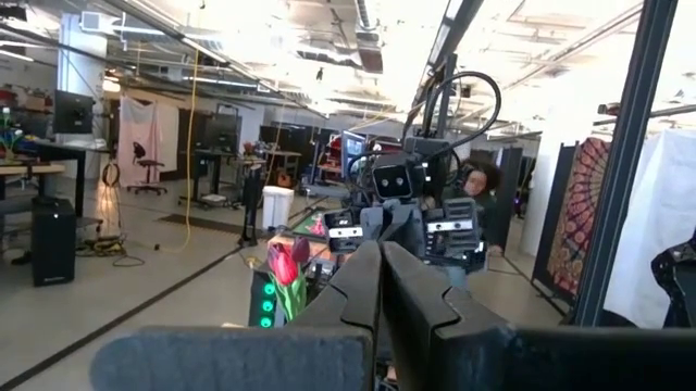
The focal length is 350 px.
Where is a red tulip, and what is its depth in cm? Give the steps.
Location: (284, 266)
Edges: (273, 244), (292, 283)
Size in the image = sqrt((292 - 273)**2 + (283 - 244)**2) = 43 px
Real size ~ 6.6 cm
Distance = focal length * real size / size in the image = 350 * 6.6 / 43 = 53.7 cm
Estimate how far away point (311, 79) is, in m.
5.675
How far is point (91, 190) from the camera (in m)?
4.418
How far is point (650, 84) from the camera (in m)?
0.575
